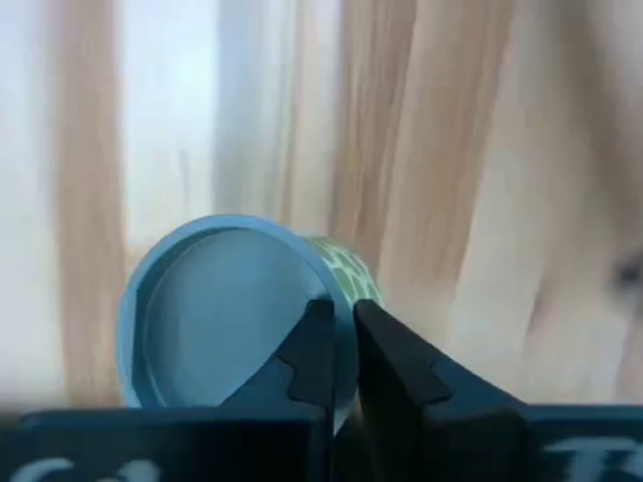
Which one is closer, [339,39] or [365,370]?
[365,370]

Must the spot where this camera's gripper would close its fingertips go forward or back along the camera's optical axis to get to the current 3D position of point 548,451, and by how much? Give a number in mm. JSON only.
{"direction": "back", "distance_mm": 73}

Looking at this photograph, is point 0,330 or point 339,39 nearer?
point 339,39

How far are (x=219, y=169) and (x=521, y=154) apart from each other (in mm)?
163

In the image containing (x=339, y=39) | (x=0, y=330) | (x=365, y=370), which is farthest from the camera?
(x=0, y=330)

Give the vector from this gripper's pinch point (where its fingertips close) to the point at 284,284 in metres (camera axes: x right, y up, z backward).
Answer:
(-0.015, 0.009, -0.006)

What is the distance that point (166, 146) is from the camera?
22.7 cm

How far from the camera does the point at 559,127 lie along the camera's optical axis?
23.4cm

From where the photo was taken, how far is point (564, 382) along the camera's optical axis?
10.84 inches

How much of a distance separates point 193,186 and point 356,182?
89 mm

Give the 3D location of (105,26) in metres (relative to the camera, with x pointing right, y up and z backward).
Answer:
(-0.107, 0.106, -0.209)

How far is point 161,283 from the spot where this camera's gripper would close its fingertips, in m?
0.05

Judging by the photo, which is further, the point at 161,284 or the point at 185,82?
the point at 185,82

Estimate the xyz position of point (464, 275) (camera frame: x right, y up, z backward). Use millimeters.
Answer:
(82, -20, -255)

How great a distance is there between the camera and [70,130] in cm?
22.2

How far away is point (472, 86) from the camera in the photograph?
8.92 inches

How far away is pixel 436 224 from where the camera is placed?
0.25m

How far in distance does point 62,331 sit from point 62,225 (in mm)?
66

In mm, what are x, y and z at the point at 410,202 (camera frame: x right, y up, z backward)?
(49, 21, -242)

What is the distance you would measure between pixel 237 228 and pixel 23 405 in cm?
24.7

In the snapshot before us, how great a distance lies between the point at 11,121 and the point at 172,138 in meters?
0.08

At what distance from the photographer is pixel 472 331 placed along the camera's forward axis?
0.27m

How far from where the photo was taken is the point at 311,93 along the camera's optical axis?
224mm

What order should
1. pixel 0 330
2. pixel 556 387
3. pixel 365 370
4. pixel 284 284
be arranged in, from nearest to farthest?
pixel 365 370 < pixel 284 284 < pixel 0 330 < pixel 556 387

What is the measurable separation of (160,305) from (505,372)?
22.9 centimetres

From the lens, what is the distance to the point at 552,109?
0.760 feet

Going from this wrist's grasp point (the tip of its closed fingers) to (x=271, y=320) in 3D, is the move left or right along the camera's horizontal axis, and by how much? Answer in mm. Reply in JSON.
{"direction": "left", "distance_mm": 19}
